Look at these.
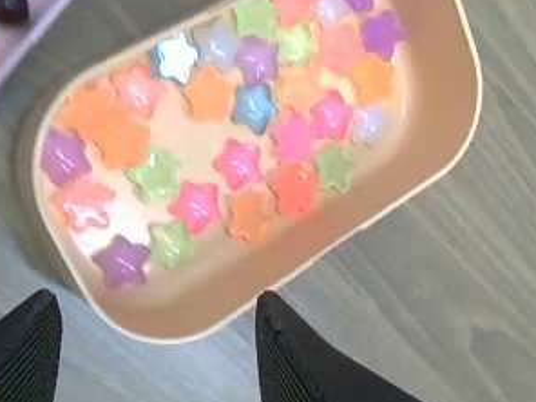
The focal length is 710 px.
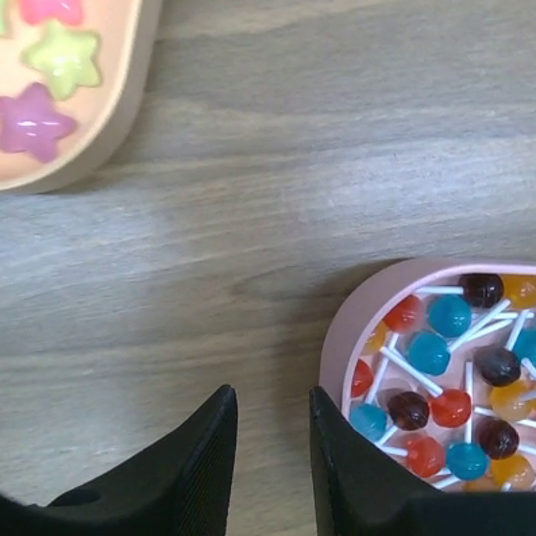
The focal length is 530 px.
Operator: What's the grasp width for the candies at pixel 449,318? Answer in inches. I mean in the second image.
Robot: 0.5 inches
